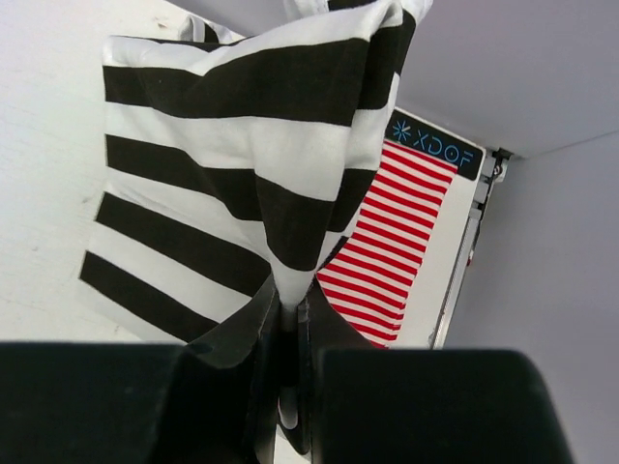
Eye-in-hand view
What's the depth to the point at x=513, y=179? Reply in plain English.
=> From where the picture was taken, the point at x=513, y=179 is about 40 cm away.
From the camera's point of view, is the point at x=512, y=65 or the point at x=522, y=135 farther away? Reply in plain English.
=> Between the point at x=522, y=135 and the point at x=512, y=65, the greater distance from the camera belongs to the point at x=522, y=135.
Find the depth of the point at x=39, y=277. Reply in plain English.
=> Along the camera's viewing axis, the point at x=39, y=277 is 29 cm out.
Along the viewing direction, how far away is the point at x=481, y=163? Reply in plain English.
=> The estimated depth of the point at x=481, y=163 from the camera is 38 cm.
